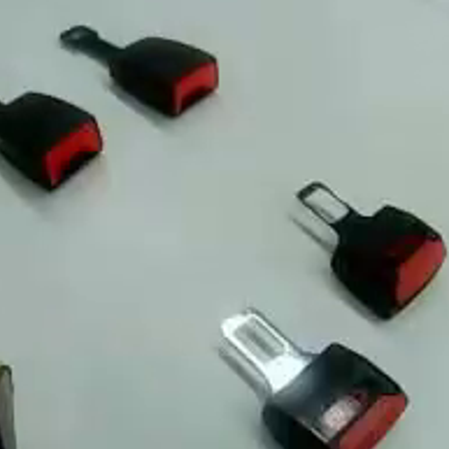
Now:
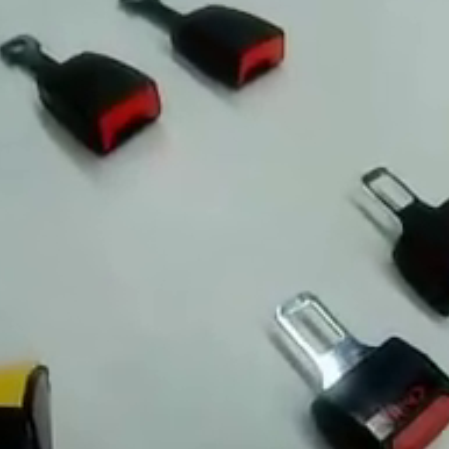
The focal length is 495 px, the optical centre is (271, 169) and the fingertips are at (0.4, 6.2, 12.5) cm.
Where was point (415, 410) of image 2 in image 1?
[358, 412]
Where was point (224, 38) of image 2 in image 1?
[160, 69]
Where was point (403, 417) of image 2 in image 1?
[347, 419]
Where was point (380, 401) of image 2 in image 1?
[324, 405]
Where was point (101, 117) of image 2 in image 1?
[46, 154]
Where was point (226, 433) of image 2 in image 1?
[180, 445]
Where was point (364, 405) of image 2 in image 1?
[309, 410]
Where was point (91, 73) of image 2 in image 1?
[35, 113]
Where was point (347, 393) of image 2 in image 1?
[293, 399]
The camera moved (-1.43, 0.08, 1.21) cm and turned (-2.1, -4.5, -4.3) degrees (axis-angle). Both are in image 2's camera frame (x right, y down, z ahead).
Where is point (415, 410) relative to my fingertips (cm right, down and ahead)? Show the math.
Match in image 1: (358, 412)
Lens distortion: too large to triangulate
Depth ≈ 18.1 cm
Right of the camera ≈ 5.9 cm
Down from the camera ≈ 9.9 cm
Offset = (right, down, depth) - fingertips = (5.9, 9.9, 18.1) - (0.4, 6.2, 12.5) = (5.5, 3.7, 5.6) cm
Would closing now pinch that exact spot? no
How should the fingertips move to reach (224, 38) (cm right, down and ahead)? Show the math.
Match in image 1: (160, 69)
Lens distortion: too large to triangulate
Depth ≈ 33.9 cm
Right of the camera ≈ -3.3 cm
Down from the camera ≈ -9.2 cm
Offset = (right, down, depth) - fingertips = (-3.3, -9.2, 33.9) - (0.4, 6.2, 12.5) = (-3.7, -15.4, 21.4) cm
Would closing now pinch that exact spot? no
